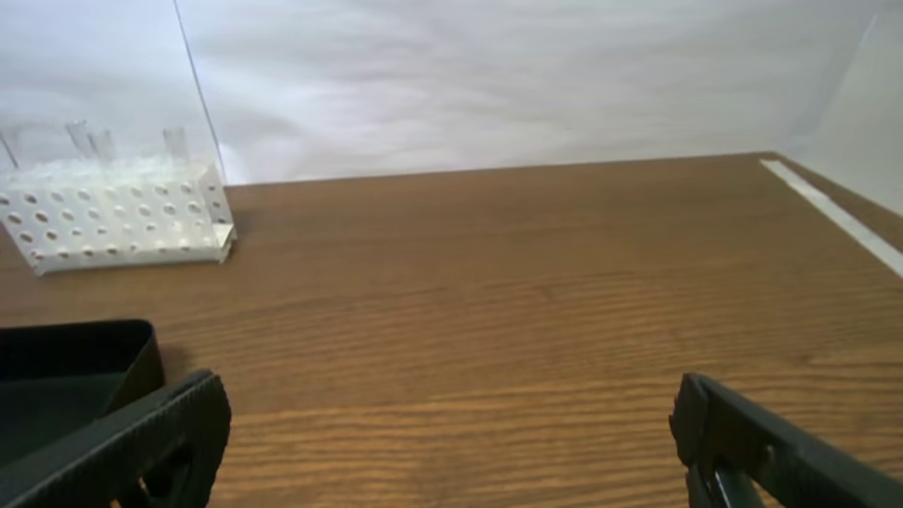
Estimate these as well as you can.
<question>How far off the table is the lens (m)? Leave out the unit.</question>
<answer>0.247</answer>
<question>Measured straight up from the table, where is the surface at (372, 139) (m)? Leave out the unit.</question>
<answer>0.050</answer>
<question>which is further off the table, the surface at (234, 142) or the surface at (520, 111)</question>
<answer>surface at (520, 111)</answer>
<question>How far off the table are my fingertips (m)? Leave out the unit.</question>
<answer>0.169</answer>
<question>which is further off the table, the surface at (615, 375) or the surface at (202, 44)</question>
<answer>surface at (202, 44)</answer>
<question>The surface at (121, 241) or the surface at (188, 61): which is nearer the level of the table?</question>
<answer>surface at (121, 241)</answer>
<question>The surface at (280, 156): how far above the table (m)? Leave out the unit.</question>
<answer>0.035</answer>
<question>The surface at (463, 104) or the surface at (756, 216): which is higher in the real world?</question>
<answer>surface at (463, 104)</answer>
